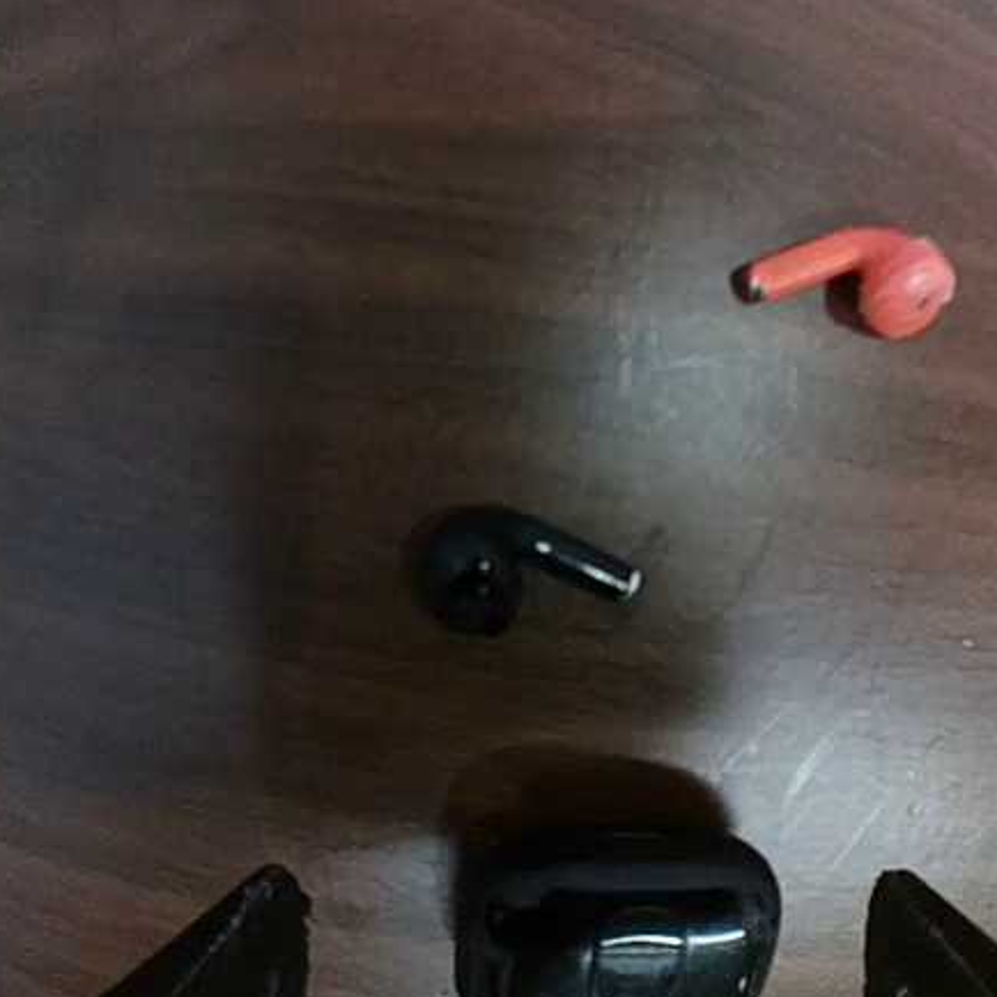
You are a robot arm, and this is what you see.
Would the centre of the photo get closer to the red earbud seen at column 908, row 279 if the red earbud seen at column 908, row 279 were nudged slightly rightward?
no
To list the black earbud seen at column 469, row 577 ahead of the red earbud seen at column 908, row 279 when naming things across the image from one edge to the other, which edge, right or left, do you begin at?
left
